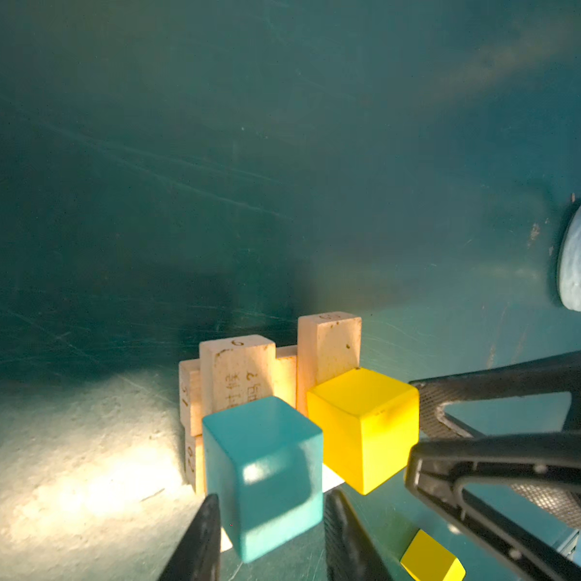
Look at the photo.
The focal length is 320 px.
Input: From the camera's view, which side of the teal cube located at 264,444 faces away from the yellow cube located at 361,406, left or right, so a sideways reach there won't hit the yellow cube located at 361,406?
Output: left
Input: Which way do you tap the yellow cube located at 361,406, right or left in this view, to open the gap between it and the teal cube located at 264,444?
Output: right
